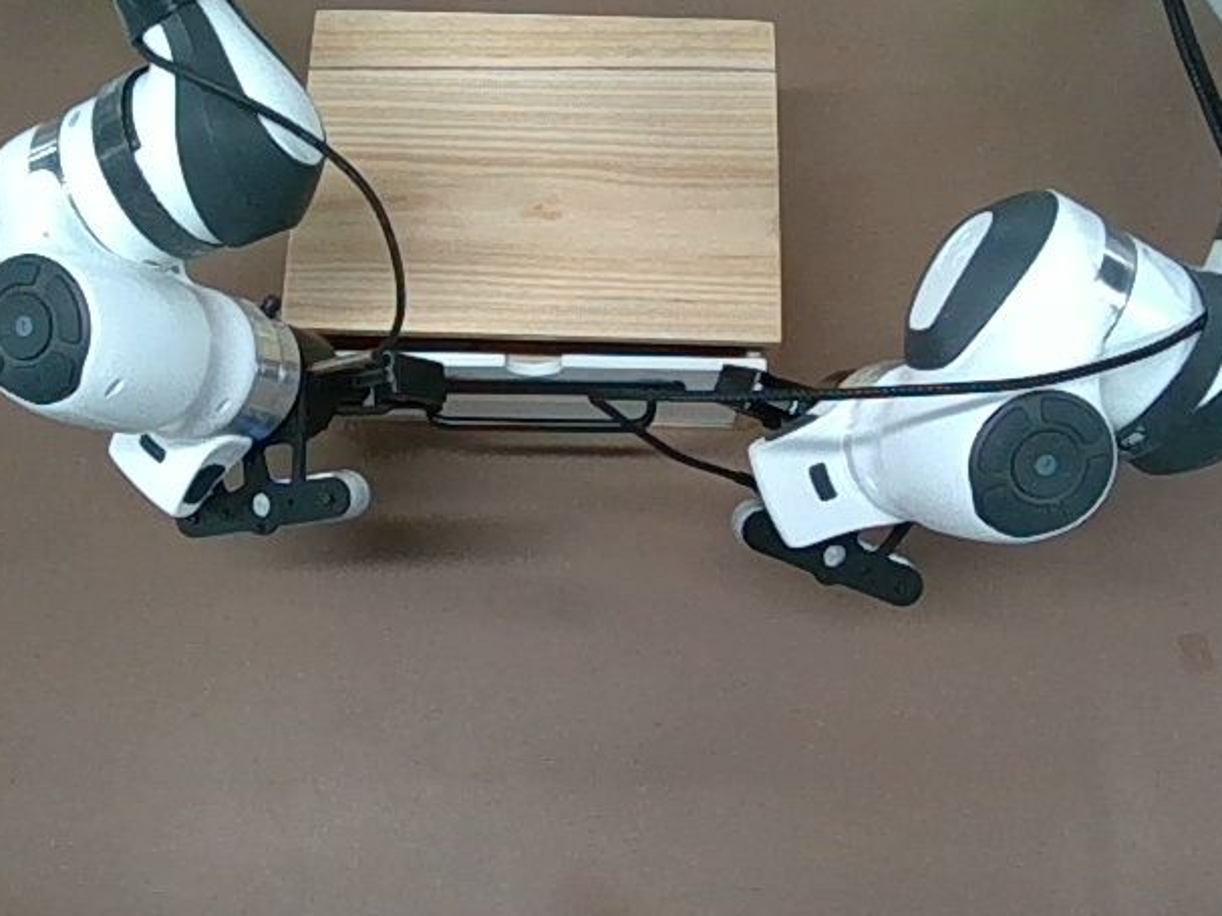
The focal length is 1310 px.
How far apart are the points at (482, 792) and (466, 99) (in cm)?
52.4
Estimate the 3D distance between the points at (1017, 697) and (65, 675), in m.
0.754
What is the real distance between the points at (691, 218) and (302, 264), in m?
0.276
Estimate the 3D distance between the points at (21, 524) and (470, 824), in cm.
44.3
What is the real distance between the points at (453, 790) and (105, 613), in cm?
31.6
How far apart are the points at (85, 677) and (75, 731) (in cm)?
4.2
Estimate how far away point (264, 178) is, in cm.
65.1
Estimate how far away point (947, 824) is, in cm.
100.5
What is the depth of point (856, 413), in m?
0.711
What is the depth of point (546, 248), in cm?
92.6
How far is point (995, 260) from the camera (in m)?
0.628
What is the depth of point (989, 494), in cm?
59.4
